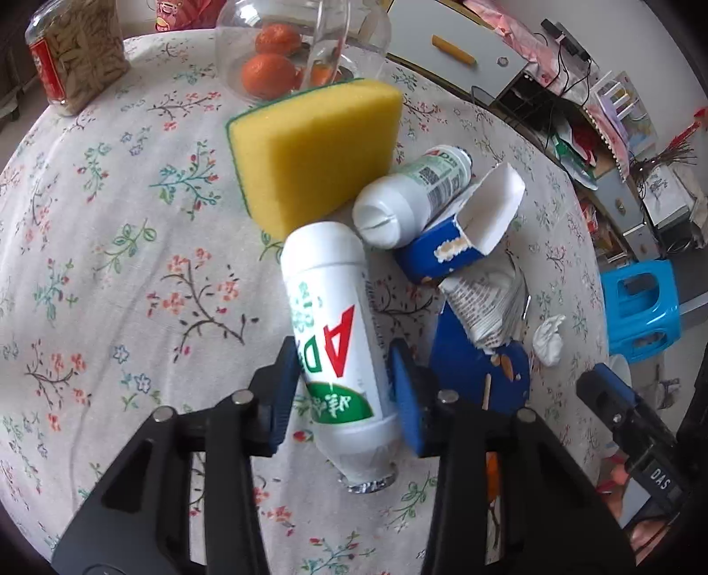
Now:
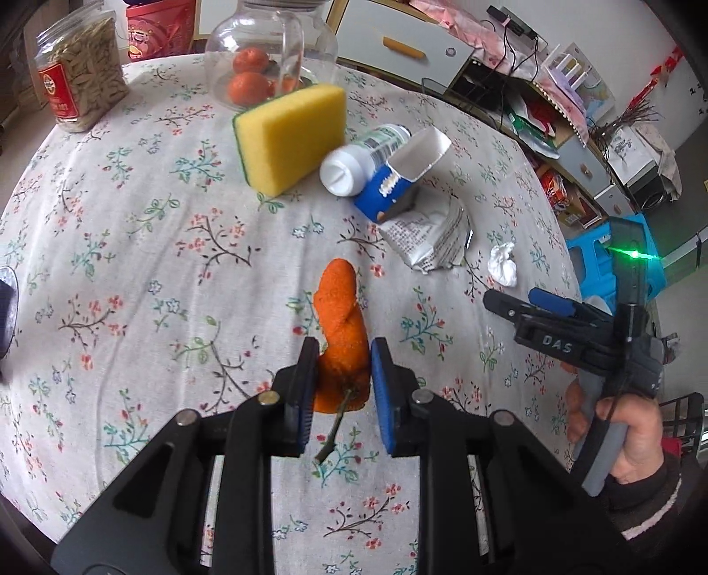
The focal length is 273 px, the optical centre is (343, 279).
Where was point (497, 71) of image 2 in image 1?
[548, 90]
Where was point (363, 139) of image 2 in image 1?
[418, 168]
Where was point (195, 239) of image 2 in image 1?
[172, 294]
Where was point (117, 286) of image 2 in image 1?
[79, 342]
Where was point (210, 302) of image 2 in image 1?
[189, 388]
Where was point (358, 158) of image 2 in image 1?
[410, 198]
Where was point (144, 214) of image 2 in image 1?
[112, 245]
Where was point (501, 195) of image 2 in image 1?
[553, 243]
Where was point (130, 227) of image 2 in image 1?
[96, 260]
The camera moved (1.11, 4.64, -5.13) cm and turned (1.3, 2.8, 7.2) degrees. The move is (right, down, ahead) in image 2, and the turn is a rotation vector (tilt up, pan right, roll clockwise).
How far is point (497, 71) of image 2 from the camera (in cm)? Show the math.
In image 1: (548, 90)
Lens distortion: too large to triangulate
Estimated depth ≈ 52.8 cm
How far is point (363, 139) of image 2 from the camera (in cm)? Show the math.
In image 1: (418, 168)
Lens distortion: too large to triangulate
Estimated depth ≈ 19.2 cm
